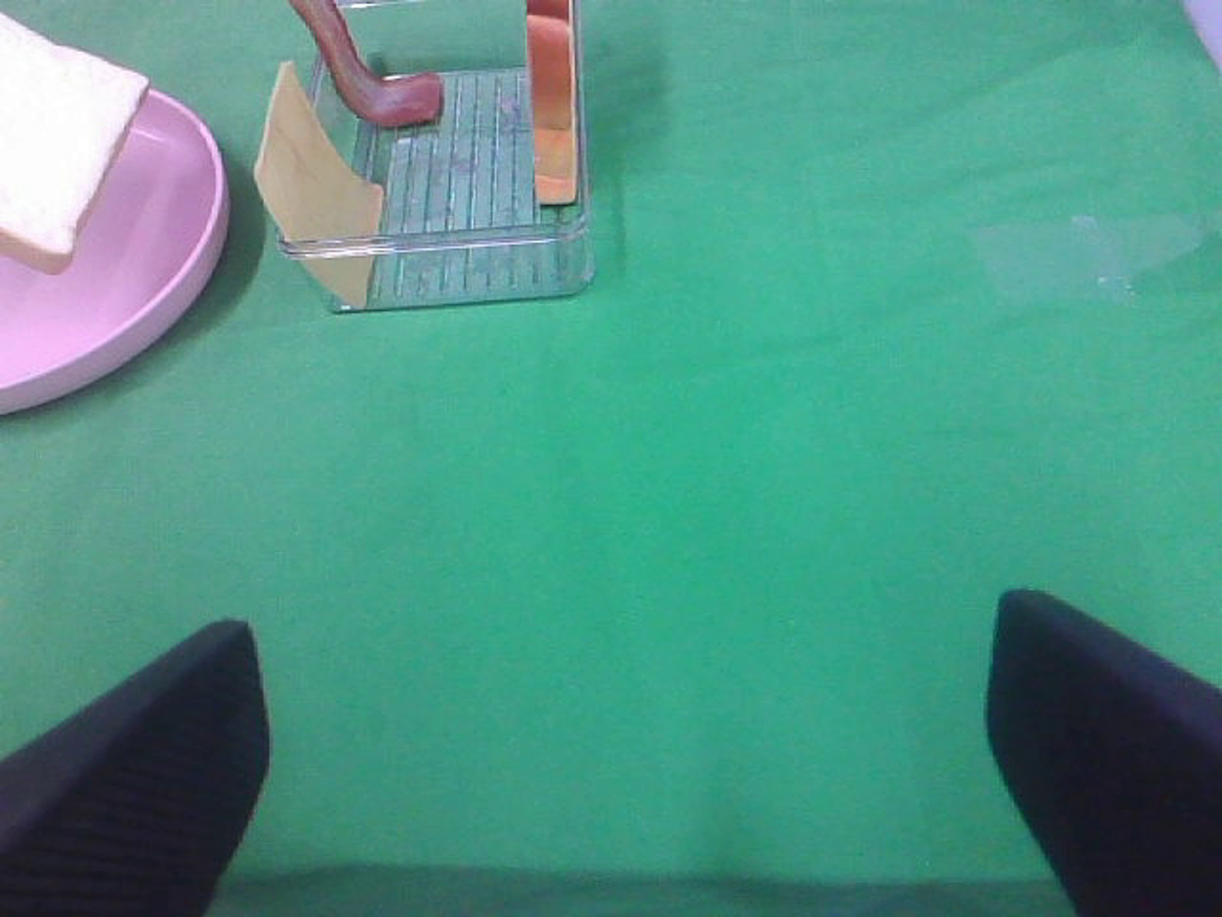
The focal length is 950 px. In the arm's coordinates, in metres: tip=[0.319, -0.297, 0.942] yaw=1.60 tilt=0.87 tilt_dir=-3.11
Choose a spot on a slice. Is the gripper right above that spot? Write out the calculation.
Slice: at (69, 104)
Going straight down, the gripper lands at: (596, 843)
Gap right in the picture ≈ -0.226 m
Gap up in the picture ≈ 0.292 m
Picture right, in the arm's axes = (cos(yaw), sin(yaw)) = (cos(1.60), sin(1.60)) = (-0.029, 1.000)
Picture up, in the arm's axes = (-sin(yaw), cos(yaw)) = (-1.000, -0.029)
Move = gap right × picture right + gap up × picture up = -0.226 × (-0.029, 1.000) + 0.292 × (-1.000, -0.029) = (-0.285, -0.234) m
Goal = tip + move = (0.319, -0.297) + (-0.285, -0.234) = (0.034, -0.531) m
Distance to move = √((-0.285)² + (-0.234)²) = 0.369 m
Lined up (within 0.02 m)? 0.369 ≥ 0.02, so no
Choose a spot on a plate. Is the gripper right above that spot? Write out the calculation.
Plate: at (149, 239)
Going straight down, the gripper lands at: (596, 843)
Gap right in the picture ≈ -0.215 m
Gap up in the picture ≈ 0.274 m
Picture right, in the arm's axes = (cos(yaw), sin(yaw)) = (cos(1.60), sin(1.60)) = (-0.029, 1.000)
Picture up, in the arm's axes = (-sin(yaw), cos(yaw)) = (-1.000, -0.029)
Move = gap right × picture right + gap up × picture up = -0.215 × (-0.029, 1.000) + 0.274 × (-1.000, -0.029) = (-0.268, -0.223) m
Goal = tip + move = (0.319, -0.297) + (-0.268, -0.223) = (0.051, -0.520) m
Distance to move = √((-0.268)² + (-0.223)²) = 0.349 m
Lined up (within 0.02 m)? 0.349 ≥ 0.02, so no
